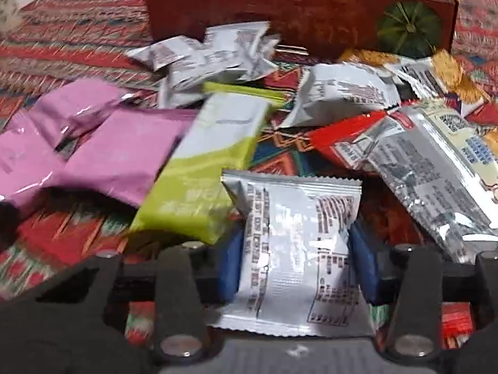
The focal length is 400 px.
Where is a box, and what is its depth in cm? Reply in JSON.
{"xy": [326, 5], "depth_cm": 33.2}
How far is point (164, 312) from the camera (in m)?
0.065
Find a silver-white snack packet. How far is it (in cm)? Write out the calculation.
Pixel: (332, 94)
Edge pixels: (295, 96), (396, 90)
Size in the image = sqrt((396 - 295)^2 + (96 - 90)^2) = 101 px
Actual size: about 6.8 cm
Distance from the camera = focal length * actual size / size in the image = 400 * 6.8 / 101 = 26.9 cm
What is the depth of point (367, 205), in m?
0.200
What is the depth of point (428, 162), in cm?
17.8
